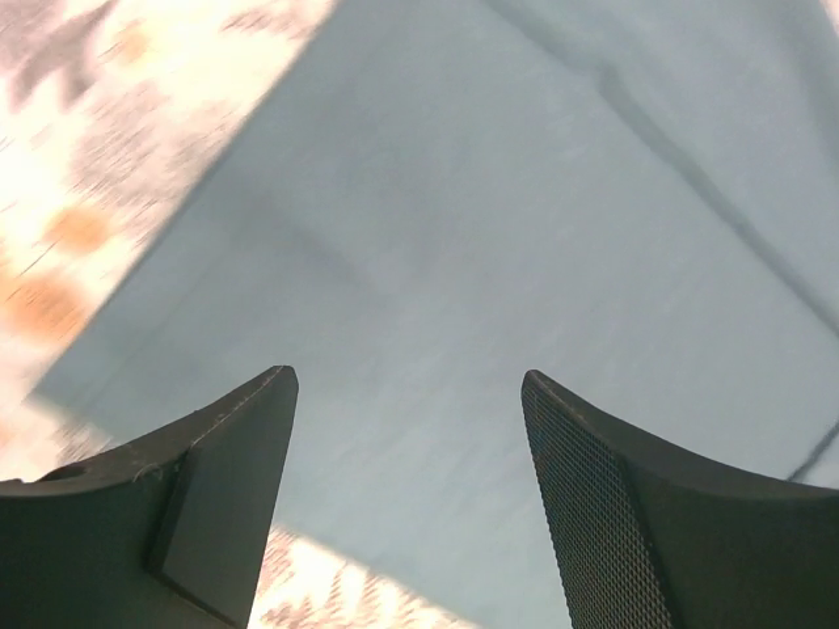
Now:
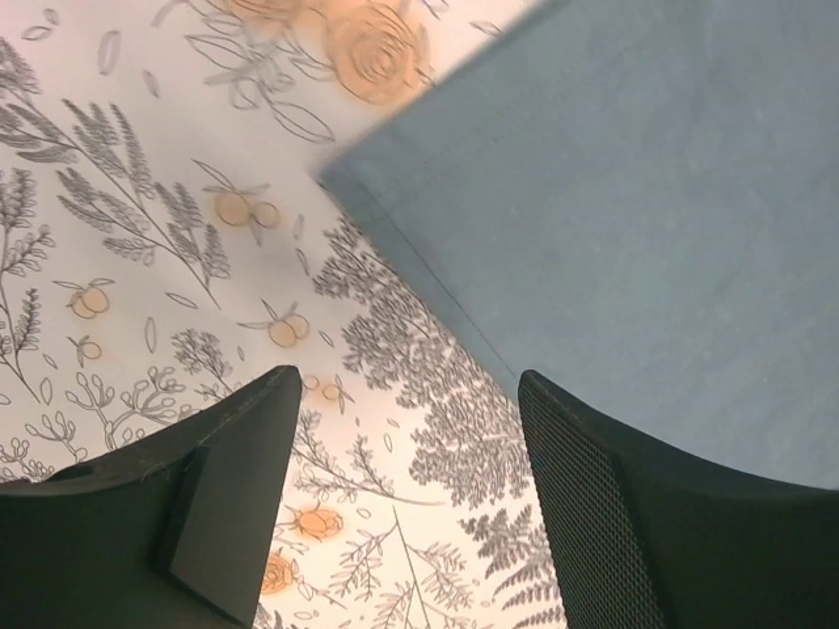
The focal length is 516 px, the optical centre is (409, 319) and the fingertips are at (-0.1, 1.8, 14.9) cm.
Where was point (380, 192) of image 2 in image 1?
[92, 380]
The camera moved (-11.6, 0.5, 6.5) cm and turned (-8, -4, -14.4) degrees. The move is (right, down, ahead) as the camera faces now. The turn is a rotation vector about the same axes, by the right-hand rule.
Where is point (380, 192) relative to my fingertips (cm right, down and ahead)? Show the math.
Match in image 1: (92, 380)
Lens distortion: small
Without the rotation = (92, 380) rotated by (8, 4, 14.4) degrees = (142, 234)
Shift in x = 142 - 380 = -238 px
Pixels from centre = 142 - 409 = -267 px
Depth = (focal length * move right - pixels from centre * move ahead) / shift = (516 * (-11.6) - (-267) * 6.5) / (-238) = (-5985.6 - (-1735.5)) / (-238) = -4250.1 / (-238) = 17.9 cm
Right of the camera = (x - centre x) * depth / focal length = (380 - 409) * 17.9 / 516 = -1.0 cm
Down from the camera = (y - centre y) * depth / focal length = (192 - 319) * 17.9 / 516 = -4.4 cm
Offset = (right, down, depth) - fingertips = (-1.0, -4.4, 17.9) - (-0.1, 1.8, 14.9) = (-0.9, -6.2, 3.0) cm
Would closing now pinch that exact spot? no
